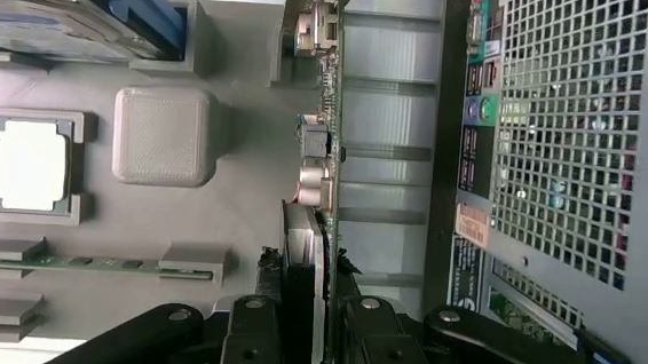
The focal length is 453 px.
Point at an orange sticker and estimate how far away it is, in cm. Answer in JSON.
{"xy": [472, 225], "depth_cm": 24.2}
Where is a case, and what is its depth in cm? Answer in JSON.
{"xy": [559, 80], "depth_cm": 17.7}
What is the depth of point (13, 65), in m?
0.242
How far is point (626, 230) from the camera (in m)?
0.138
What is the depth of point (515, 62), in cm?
21.0
